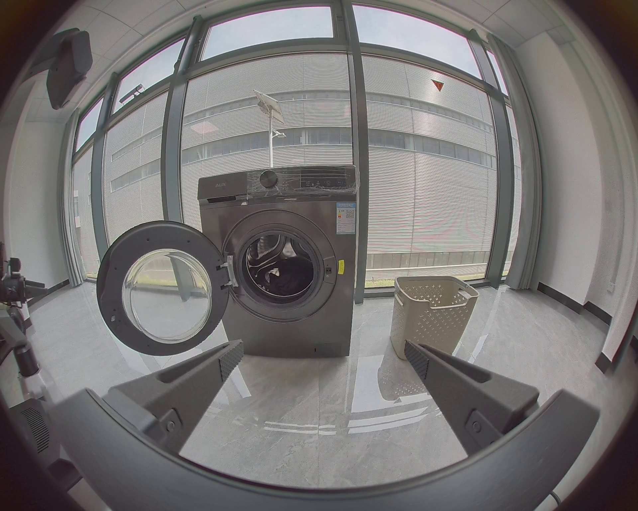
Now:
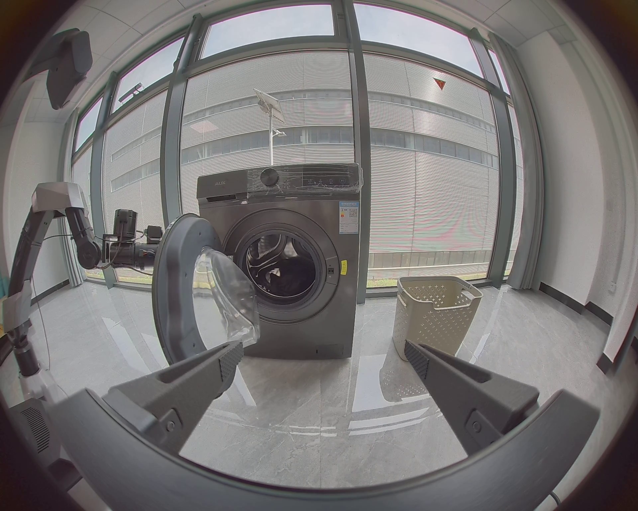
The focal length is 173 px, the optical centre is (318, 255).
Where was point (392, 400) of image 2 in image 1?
[390, 398]
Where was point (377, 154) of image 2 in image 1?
[377, 155]
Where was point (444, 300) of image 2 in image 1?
[441, 299]
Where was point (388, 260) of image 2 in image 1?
[388, 260]
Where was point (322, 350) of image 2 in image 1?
[321, 349]
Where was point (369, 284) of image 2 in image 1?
[368, 285]
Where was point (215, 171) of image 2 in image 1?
[215, 172]
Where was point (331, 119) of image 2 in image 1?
[331, 120]
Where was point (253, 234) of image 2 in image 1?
[253, 234]
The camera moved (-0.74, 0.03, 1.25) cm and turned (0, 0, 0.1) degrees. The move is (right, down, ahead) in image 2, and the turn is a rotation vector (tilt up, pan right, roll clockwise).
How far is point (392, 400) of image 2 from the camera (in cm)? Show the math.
Same point in image 1: (390, 398)
Lens distortion: too large to triangulate
Depth ≈ 52.2 cm
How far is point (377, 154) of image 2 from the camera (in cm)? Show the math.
Same point in image 1: (377, 155)
Lens distortion: too large to triangulate
Depth ≈ 103.6 cm
